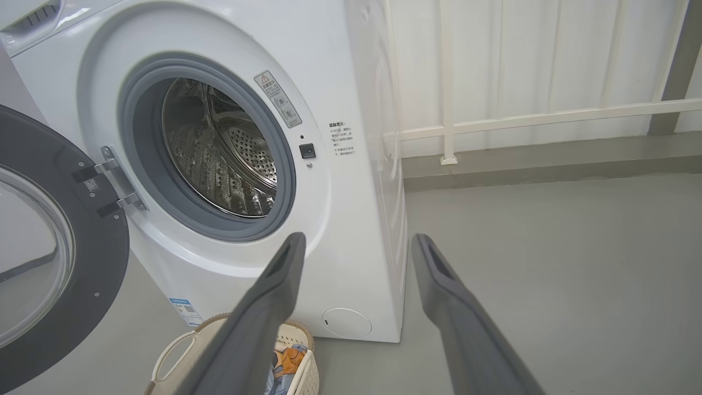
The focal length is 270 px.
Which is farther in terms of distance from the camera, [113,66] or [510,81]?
[510,81]

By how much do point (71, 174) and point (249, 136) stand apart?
377 millimetres

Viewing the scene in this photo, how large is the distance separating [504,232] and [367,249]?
588 millimetres

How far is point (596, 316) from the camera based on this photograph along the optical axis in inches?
20.56

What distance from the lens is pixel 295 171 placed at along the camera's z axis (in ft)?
1.35

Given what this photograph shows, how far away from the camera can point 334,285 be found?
0.49 metres

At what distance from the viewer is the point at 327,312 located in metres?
0.54

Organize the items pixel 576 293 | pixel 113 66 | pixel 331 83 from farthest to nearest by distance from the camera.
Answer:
pixel 576 293 > pixel 113 66 > pixel 331 83

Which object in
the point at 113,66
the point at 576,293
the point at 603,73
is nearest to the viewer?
the point at 113,66

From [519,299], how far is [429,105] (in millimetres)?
752

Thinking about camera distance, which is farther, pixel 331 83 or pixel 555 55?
pixel 555 55

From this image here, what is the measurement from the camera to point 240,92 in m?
0.36

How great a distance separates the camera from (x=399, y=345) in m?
0.56

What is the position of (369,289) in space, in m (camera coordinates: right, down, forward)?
(0.036, 0.165, 0.475)

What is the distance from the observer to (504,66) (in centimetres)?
93.2

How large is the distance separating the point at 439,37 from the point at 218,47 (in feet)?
2.77

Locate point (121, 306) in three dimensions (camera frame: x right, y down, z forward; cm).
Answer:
(-74.5, 35.7, 84.3)

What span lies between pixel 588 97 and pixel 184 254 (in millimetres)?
1348

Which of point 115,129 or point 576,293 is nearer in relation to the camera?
point 115,129

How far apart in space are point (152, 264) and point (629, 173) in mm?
1519

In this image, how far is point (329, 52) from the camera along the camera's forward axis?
0.978ft

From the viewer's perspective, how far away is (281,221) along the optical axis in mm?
470

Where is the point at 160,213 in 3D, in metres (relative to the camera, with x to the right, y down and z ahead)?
(-0.367, 0.032, 0.513)
